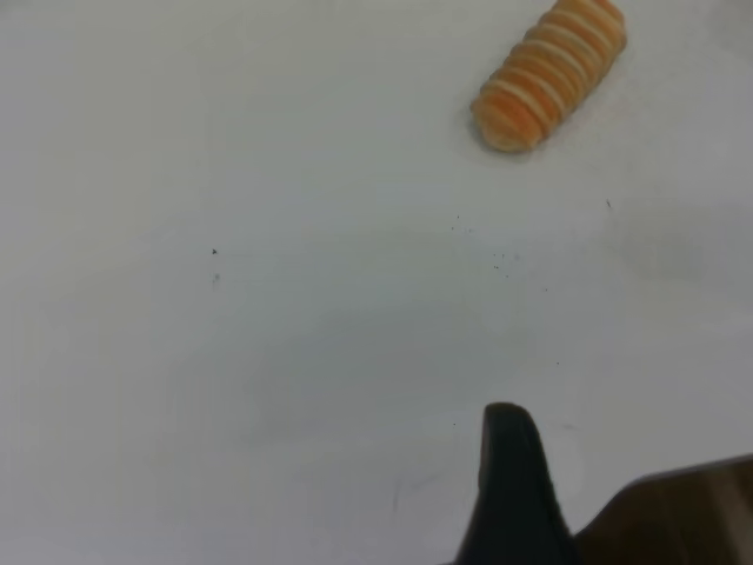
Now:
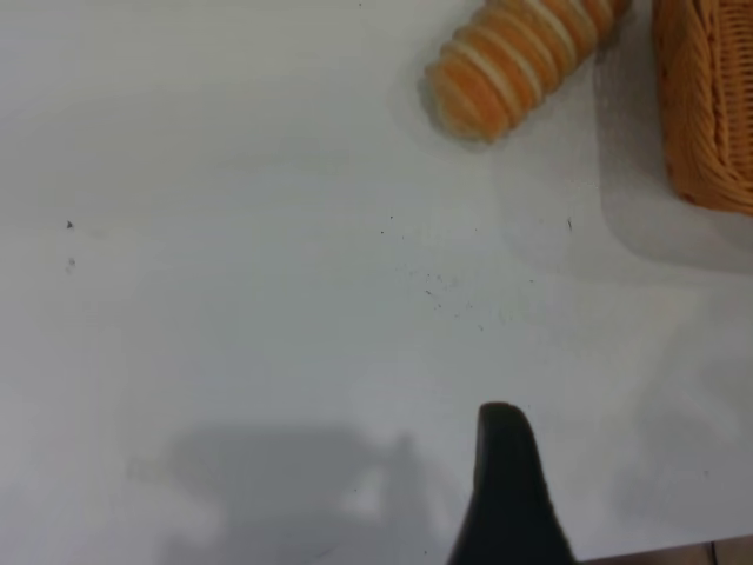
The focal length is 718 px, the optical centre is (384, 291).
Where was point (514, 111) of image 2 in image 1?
[544, 122]
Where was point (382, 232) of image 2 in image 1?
[452, 228]
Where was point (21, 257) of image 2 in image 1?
[179, 275]
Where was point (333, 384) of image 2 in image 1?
[425, 344]
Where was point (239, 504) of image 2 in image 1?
[358, 443]
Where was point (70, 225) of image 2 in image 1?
[214, 252]
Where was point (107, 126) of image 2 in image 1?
[237, 181]
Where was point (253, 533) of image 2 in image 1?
[372, 466]
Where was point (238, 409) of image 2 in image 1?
[350, 369]
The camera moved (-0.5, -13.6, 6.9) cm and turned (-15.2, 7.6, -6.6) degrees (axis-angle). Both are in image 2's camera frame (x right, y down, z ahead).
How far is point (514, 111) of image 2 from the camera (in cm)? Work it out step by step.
Same point in image 1: (544, 122)
Lens distortion: small
Without the rotation = (544, 122) rotated by (15.2, -7.6, 6.6) degrees = (488, -74)
Shift in y = -74 - 111 = -185 px
Pixels from centre = -74 - 291 = -365 px
Depth = (focal length * move down - pixels from centre * move ahead) / shift = (718 * (-13.6) - (-365) * 6.9) / (-185) = (-9764.8 - (-2518.5)) / (-185) = -7246.3 / (-185) = 39.2 cm
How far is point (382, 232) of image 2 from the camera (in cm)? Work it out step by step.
Same point in image 1: (452, 228)
Lens distortion: small
Without the rotation = (452, 228) rotated by (15.2, -7.6, 6.6) degrees = (376, 31)
Shift in y = 31 - 232 = -201 px
Pixels from centre = 31 - 291 = -260 px
Depth = (focal length * move down - pixels from centre * move ahead) / shift = (718 * (-13.6) - (-260) * 6.9) / (-201) = (-9764.8 - (-1794)) / (-201) = -7970.8 / (-201) = 39.7 cm
